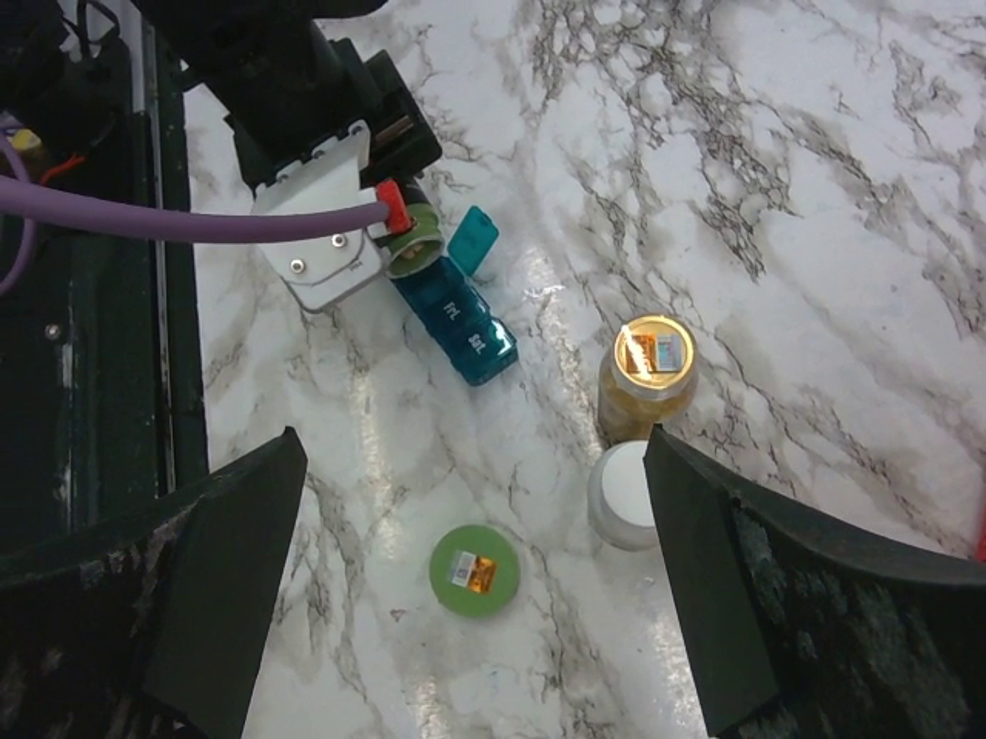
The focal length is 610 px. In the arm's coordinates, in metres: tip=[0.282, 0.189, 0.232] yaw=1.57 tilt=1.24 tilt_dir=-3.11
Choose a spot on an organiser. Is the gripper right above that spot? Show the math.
Organiser: pixel (461, 322)
Where the gripper would land: (532, 540)
Offset right in the image: about -0.038 m
Offset up in the image: about 0.130 m
Image right, in the arm's axes = (cos(yaw), sin(yaw)) = (cos(1.57), sin(1.57)) = (0.001, 1.000)
Image up, in the arm's axes = (-sin(yaw), cos(yaw)) = (-1.000, 0.001)
Move = offset right * image right + offset up * image up = -0.038 * (0.001, 1.000) + 0.130 * (-1.000, 0.001) = (-0.130, -0.038) m
Target = tip + move = (0.282, 0.189) + (-0.130, -0.038) = (0.152, 0.151) m
Distance to move = sqrt((-0.130)^2 + (-0.038)^2) = 0.135 m
Lined up (within 0.02 m)? 0.135 >= 0.02, so no
